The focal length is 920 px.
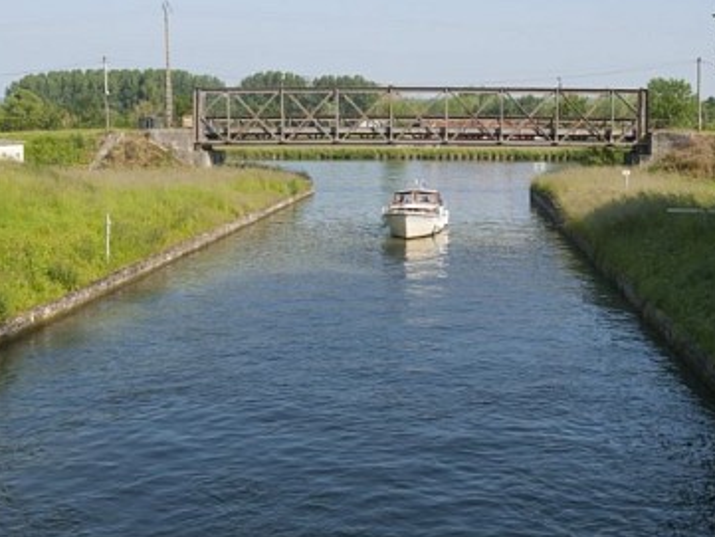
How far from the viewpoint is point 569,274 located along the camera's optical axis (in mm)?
38540

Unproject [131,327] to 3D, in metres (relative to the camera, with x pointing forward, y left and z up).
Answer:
(28.70, 6.76, -1.73)

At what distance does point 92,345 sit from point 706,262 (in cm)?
1835

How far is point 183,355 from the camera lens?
2514 cm

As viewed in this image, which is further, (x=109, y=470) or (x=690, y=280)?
(x=690, y=280)

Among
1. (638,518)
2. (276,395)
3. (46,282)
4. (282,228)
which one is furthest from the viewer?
(282,228)

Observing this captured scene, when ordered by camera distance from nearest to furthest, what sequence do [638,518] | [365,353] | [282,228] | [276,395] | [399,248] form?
[638,518]
[276,395]
[365,353]
[399,248]
[282,228]

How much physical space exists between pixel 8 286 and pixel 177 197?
2333cm

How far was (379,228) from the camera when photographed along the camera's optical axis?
183ft

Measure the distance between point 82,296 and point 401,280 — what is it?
39.7 feet

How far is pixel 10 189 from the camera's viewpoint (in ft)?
131

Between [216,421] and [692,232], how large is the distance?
20.7 metres

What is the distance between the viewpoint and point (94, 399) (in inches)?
841

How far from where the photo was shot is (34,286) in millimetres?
30612

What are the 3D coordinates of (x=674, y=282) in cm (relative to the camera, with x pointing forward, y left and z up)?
(2861, -996, -43)

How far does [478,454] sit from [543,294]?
57.3 ft

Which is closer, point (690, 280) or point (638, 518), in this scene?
point (638, 518)

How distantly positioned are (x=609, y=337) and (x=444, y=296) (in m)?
8.03

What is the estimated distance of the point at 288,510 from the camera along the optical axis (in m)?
14.9

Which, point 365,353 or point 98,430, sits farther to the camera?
point 365,353

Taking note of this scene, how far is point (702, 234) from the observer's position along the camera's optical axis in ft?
106

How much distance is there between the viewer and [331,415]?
19686mm

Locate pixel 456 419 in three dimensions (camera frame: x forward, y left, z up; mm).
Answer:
(19267, -2059, -3059)
